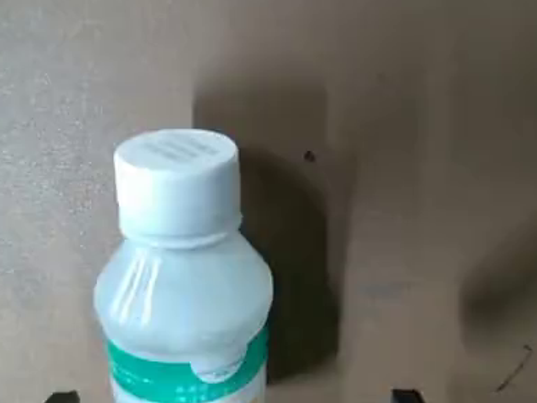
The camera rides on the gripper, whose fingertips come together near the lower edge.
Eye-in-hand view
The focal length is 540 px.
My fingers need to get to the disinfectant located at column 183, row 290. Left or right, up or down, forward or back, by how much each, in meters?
left 0.012, up 0.039 and back 0.027

